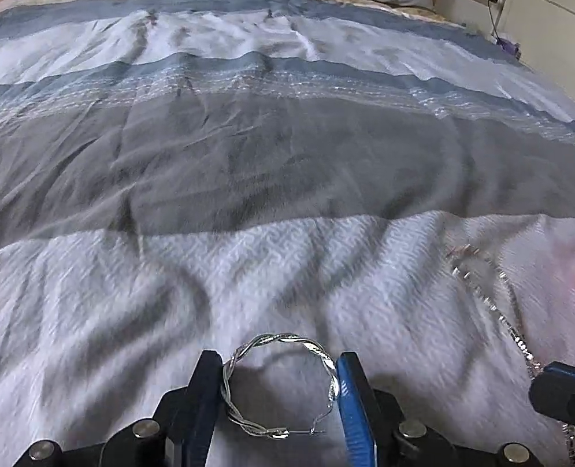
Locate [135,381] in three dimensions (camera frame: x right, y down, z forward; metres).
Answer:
(-0.055, 0.053, 0.113)

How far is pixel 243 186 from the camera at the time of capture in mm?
195

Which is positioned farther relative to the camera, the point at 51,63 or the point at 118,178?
the point at 51,63

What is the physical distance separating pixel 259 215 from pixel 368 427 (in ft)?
0.408

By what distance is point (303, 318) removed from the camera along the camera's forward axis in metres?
0.143

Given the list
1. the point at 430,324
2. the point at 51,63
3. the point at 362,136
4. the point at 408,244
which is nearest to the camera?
the point at 430,324

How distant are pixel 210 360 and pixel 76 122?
0.224 m

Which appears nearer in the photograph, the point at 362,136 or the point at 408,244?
the point at 408,244

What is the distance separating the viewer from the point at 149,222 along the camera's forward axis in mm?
167

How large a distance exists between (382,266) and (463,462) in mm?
113

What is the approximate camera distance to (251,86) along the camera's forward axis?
0.297 metres

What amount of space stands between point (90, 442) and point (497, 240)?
0.797 ft

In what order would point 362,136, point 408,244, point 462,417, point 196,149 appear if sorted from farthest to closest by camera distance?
1. point 362,136
2. point 196,149
3. point 408,244
4. point 462,417

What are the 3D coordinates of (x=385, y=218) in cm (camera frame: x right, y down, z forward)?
(5.5, -0.9, 19.5)

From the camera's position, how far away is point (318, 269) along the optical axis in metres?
0.162

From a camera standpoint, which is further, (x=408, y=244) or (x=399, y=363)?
(x=408, y=244)

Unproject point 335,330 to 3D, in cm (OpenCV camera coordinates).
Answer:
(2.0, 3.9, 14.2)

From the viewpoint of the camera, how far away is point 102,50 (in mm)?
361

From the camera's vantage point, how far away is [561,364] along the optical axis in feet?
0.361

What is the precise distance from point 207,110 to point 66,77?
0.192 meters

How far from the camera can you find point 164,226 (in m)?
0.167

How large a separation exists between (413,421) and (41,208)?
20.1 cm

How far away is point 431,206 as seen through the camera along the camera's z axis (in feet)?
0.694
